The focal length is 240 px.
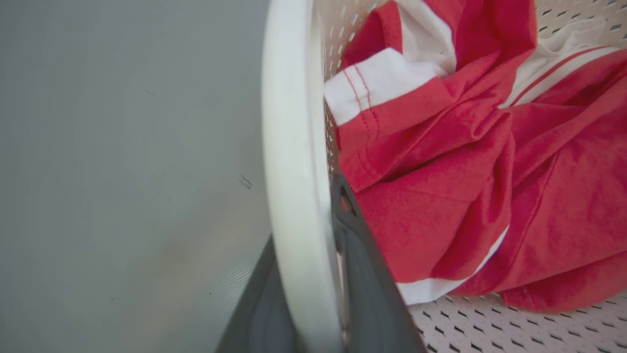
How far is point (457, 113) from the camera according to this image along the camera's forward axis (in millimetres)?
102

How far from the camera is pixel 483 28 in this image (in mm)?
120

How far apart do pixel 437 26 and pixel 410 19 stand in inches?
0.45

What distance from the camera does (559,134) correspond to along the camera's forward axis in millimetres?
122

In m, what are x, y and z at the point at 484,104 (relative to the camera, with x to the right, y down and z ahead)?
(0.076, -0.028, 0.104)

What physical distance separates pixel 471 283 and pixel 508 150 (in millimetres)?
77

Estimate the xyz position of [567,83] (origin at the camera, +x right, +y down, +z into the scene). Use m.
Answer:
(0.177, -0.059, 0.154)

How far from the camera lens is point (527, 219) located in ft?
0.390

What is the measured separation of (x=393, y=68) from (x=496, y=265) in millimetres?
119

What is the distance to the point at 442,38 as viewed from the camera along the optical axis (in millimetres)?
101

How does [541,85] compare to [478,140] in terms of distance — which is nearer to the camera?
[478,140]

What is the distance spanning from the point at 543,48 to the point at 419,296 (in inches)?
7.22

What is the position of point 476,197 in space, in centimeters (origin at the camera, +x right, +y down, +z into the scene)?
(7.6, 1.4, 10.9)

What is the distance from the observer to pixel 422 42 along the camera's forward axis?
10.3 cm

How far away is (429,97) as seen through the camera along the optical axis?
0.092 meters

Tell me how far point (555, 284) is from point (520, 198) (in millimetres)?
54

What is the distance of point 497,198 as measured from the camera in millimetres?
112

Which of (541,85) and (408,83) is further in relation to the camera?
(541,85)

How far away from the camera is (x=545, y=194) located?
11.9 cm

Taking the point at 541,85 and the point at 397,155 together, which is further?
the point at 541,85

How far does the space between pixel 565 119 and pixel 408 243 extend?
0.399 feet
